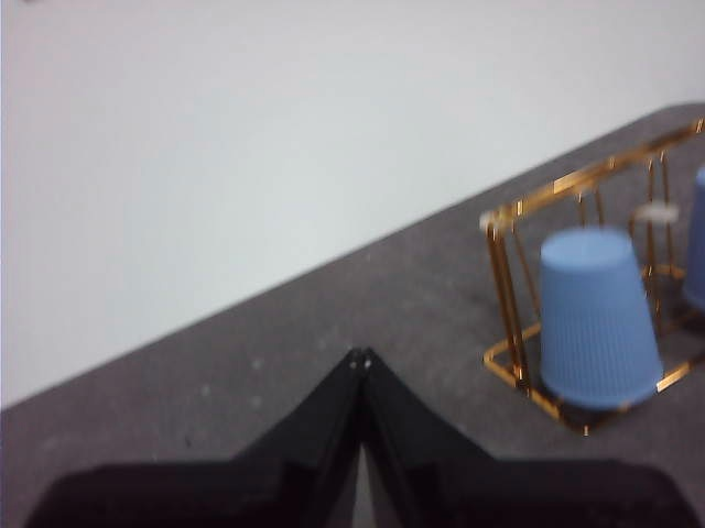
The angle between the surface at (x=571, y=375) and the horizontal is 83°.
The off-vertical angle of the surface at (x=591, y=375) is 8°.
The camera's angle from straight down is 64°.
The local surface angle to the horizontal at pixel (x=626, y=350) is 80°.
